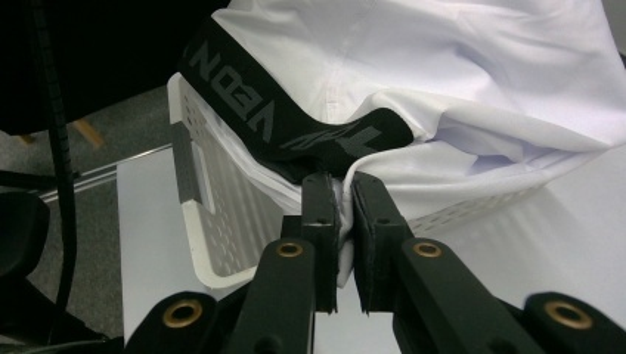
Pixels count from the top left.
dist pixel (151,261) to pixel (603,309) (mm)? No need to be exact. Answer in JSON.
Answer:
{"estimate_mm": 351}
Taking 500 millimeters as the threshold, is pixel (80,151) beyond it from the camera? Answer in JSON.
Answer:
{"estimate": true}
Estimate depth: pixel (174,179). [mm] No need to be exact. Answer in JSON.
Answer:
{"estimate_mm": 327}
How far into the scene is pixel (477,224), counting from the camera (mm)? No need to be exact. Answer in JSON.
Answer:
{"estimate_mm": 271}
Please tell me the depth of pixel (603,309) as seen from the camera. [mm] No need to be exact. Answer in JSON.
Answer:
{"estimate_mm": 227}
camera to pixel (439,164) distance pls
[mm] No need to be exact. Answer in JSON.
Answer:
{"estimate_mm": 134}
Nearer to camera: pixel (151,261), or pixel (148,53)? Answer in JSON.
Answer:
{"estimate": "pixel (151,261)"}
